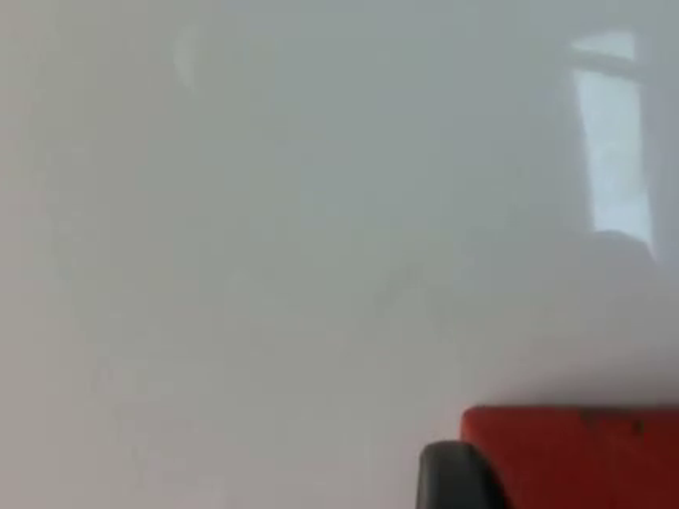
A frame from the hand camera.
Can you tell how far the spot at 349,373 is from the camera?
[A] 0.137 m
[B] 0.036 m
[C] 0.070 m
[A] 0.137 m
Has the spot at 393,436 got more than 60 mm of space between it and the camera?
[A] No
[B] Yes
[B] Yes
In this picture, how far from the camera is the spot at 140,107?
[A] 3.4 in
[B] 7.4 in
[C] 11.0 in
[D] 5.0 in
[D] 5.0 in
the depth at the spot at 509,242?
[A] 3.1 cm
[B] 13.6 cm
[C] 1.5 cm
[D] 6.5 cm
[B] 13.6 cm
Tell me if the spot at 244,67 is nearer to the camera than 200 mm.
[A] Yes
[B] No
[A] Yes
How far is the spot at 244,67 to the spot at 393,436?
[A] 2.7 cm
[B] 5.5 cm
[B] 5.5 cm
